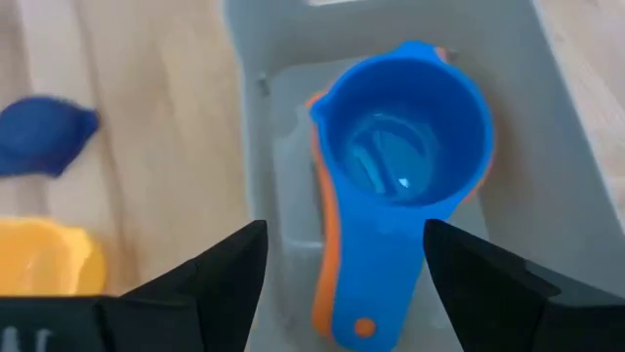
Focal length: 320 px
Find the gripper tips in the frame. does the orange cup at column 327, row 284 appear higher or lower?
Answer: Lower.
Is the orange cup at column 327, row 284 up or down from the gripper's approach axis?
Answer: Down.
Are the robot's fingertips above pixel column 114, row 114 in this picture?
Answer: No.
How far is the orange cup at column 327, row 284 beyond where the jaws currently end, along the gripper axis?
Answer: Roughly 0.016 m.
